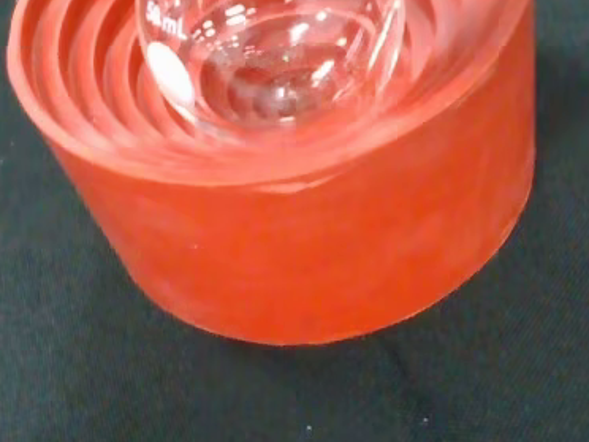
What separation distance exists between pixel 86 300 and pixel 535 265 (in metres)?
0.09

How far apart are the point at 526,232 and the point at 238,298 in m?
0.06

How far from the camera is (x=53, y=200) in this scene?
0.22 meters

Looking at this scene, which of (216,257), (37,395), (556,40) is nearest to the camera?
(216,257)

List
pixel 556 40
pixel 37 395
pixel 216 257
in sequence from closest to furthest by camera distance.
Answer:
1. pixel 216 257
2. pixel 37 395
3. pixel 556 40

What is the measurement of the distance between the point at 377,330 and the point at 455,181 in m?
0.04

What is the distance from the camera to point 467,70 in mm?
151

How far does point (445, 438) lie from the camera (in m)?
0.17

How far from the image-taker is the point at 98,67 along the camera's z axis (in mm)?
183

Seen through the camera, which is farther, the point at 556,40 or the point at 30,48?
the point at 556,40

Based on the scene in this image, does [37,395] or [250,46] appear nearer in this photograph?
[250,46]

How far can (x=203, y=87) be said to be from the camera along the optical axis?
17.1 cm

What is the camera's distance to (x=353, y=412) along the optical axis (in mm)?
172

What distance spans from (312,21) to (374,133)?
1.18 inches

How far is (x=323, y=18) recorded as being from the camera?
16.6 cm

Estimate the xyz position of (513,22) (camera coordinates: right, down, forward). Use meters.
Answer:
(0.035, -0.032, 0.154)

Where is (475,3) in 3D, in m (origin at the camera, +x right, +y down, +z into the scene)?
(0.032, -0.038, 0.169)

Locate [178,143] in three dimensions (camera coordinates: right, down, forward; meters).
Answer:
(-0.021, -0.014, 0.172)

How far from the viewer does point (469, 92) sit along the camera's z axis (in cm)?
15.0

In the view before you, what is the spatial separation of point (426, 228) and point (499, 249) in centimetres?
2.8

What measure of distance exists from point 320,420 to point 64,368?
0.05 m

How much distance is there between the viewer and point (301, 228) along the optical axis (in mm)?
154

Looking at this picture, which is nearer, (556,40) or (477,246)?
(477,246)
